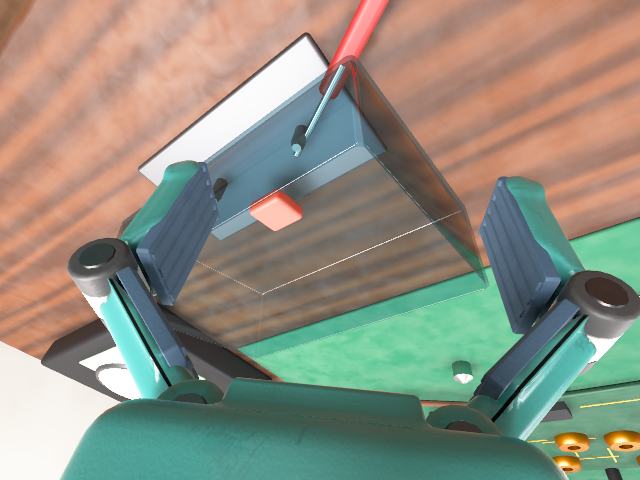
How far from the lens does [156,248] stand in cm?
10.3

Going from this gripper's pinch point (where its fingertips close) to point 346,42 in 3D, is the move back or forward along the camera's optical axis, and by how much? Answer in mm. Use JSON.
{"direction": "forward", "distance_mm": 227}

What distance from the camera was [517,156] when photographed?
44.4cm

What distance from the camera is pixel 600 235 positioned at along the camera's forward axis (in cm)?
50.0

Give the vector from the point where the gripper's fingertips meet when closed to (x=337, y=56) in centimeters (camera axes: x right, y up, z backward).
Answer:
(0.8, 16.4, -23.7)

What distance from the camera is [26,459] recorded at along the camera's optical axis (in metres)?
1.543

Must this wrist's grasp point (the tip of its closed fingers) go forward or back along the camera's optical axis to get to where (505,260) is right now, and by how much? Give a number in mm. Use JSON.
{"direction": "back", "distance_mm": 22}

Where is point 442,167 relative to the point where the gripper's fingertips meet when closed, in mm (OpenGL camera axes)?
(141, 73, -331)

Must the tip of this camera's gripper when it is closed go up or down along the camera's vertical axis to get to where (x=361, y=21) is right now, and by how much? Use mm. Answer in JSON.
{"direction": "up", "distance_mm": 184}

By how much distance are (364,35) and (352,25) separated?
14 mm

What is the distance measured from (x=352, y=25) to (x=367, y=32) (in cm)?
1.5

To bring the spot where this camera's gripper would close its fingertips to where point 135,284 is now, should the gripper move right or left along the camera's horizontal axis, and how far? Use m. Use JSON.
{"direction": "left", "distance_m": 0.054}

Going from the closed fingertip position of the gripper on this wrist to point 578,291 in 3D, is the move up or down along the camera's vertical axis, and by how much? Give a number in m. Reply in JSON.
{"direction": "down", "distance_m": 0.027}

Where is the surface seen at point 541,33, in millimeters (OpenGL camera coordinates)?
(207, 193, -355)

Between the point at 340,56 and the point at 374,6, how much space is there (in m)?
0.052

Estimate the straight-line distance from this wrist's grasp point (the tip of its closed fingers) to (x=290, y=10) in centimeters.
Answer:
31.2

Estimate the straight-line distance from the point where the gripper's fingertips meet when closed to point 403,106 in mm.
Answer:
324

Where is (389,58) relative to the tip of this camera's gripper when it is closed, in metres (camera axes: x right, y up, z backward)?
(0.061, 0.169, -0.251)

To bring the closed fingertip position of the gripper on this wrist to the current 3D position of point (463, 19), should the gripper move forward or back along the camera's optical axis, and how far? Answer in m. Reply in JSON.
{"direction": "forward", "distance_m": 0.220}

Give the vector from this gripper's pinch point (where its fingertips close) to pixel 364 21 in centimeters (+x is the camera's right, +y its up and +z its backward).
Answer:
(3.1, 18.4, -21.3)
